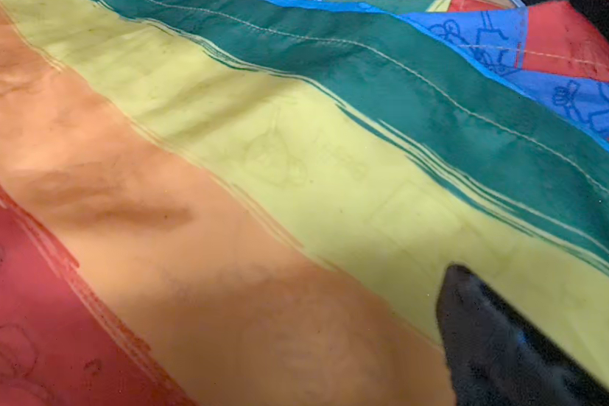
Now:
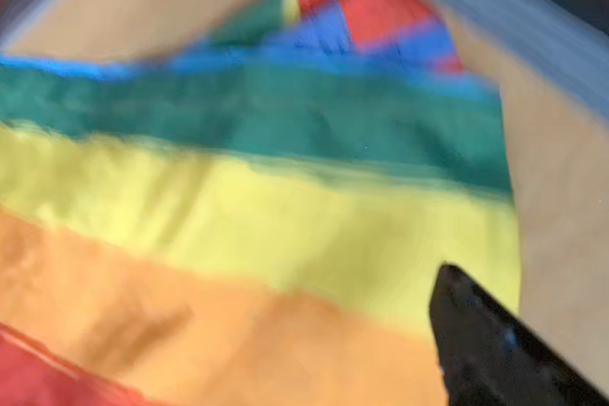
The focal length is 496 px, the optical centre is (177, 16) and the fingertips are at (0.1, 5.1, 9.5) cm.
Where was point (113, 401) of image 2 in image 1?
[37, 250]
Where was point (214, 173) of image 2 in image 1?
[289, 94]
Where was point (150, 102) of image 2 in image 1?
[230, 17]
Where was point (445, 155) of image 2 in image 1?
out of view
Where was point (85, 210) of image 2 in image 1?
[104, 66]
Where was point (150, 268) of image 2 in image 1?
[156, 151]
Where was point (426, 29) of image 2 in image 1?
out of view
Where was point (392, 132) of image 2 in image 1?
[542, 170]
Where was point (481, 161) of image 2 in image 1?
out of view
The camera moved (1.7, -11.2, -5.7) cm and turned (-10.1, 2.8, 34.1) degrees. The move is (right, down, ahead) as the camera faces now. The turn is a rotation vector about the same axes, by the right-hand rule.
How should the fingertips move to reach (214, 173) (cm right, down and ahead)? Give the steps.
In image 1: (289, 94)
Lens distortion: small
Corrected for the turn = (289, 94) rotated by (10.1, -2.8, -34.1) degrees = (264, -58)
Parallax in y = -58 - 173 = -231 px
Pixels from centre = -58 - 16 = -74 px
Depth = (focal length * move down - pixels from centre * move ahead) / parallax = (496 * (-11.2) - (-74) * (-5.7)) / (-231) = (-5555.2 - 421.8) / (-231) = -5977 / (-231) = 25.9 cm
Right of the camera ≈ 1.9 cm
Down from the camera ≈ 7.7 cm
Offset = (right, down, depth) - fingertips = (1.9, 7.7, 25.9) - (0.1, 5.1, 9.5) = (1.8, 2.6, 16.4) cm
Would the fingertips close on that exact spot? no
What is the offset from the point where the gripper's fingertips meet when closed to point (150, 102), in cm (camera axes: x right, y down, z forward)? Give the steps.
In image 1: (230, 17)
Lens distortion: small
Corrected for the turn = (230, 17) rotated by (10.1, -2.8, -34.1) degrees = (173, -90)
Parallax in y = -90 - 102 = -192 px
Pixels from centre = -90 - 16 = -106 px
Depth = (focal length * move down - pixels from centre * move ahead) / parallax = (496 * (-11.2) - (-106) * (-5.7)) / (-192) = (-5555.2 - 604.2) / (-192) = -6159.4 / (-192) = 32.1 cm
Right of the camera ≈ -1.8 cm
Down from the camera ≈ 5.2 cm
Offset = (right, down, depth) - fingertips = (-1.8, 5.2, 32.1) - (0.1, 5.1, 9.5) = (-1.9, 0.1, 22.6) cm
Would the fingertips close on that exact spot? no
